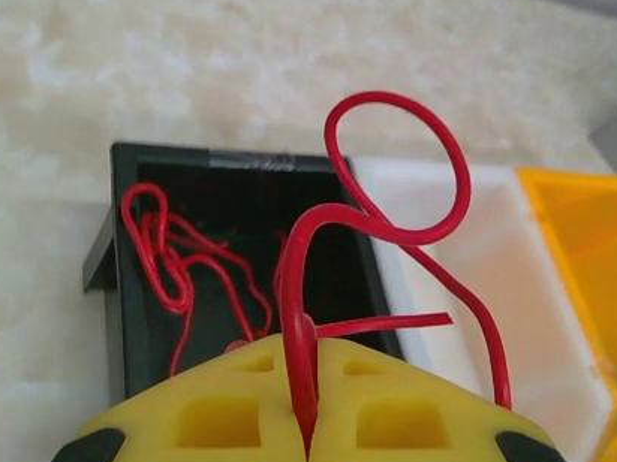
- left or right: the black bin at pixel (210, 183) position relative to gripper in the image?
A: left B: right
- A: left
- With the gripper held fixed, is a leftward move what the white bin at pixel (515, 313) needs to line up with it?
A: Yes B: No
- A: Yes
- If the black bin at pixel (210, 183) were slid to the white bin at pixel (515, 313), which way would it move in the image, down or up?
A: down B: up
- A: down
